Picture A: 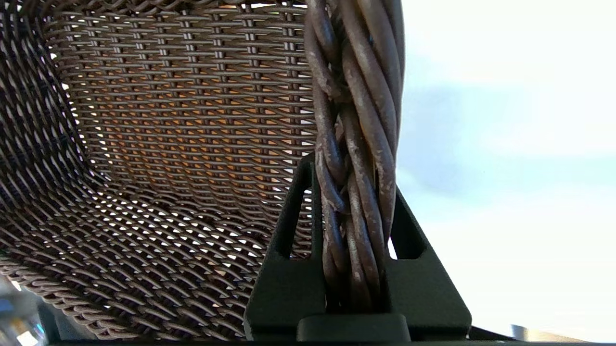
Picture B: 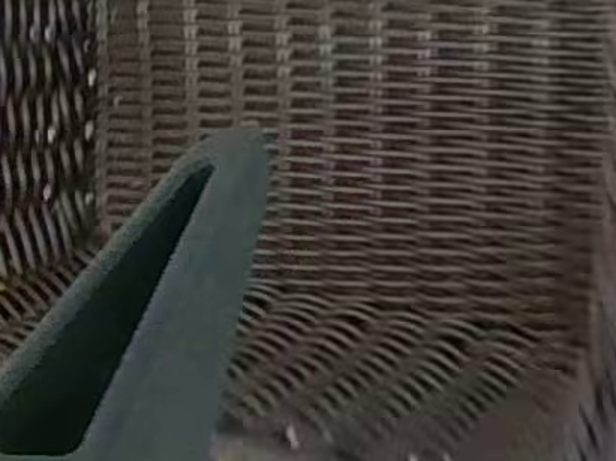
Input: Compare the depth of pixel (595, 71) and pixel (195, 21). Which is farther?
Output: pixel (195, 21)
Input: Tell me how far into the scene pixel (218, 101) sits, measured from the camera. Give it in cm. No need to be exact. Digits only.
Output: 44
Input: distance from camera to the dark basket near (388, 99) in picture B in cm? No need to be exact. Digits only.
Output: 40
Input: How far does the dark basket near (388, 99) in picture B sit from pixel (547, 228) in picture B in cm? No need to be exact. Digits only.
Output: 8
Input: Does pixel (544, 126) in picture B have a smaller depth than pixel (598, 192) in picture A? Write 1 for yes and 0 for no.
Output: 0
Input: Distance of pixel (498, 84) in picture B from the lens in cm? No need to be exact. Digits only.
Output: 37
